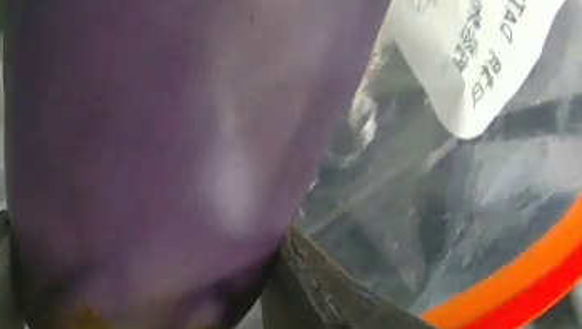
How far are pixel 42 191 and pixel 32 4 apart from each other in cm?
3.0

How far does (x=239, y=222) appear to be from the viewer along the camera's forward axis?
0.385 feet

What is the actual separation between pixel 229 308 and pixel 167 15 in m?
0.051

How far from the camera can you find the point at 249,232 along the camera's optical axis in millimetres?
119

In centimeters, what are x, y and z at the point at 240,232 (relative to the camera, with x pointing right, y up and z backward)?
(-0.8, -1.1, -11.8)

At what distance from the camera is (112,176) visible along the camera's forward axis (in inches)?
4.27

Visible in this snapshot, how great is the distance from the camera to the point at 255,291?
0.129m

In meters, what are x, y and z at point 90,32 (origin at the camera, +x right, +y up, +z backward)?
(-0.030, 0.020, -0.105)

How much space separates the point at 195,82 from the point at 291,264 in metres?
0.031

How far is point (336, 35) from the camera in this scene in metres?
0.117

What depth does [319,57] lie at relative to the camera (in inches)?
4.58

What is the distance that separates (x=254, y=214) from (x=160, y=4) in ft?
0.122

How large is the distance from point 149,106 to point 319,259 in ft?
0.116

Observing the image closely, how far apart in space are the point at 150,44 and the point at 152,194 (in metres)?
0.023

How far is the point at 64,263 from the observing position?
0.112 meters

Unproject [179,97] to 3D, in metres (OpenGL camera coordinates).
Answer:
(-0.017, 0.010, -0.107)

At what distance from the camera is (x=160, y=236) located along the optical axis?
11.2 cm

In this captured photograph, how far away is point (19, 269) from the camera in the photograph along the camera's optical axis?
11.4cm
